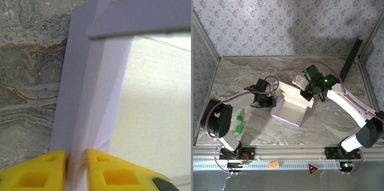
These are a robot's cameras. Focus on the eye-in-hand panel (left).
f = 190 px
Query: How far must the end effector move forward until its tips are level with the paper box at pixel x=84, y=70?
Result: 0.02 meters
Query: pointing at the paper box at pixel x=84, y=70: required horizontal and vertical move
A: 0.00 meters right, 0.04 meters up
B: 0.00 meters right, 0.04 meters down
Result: A
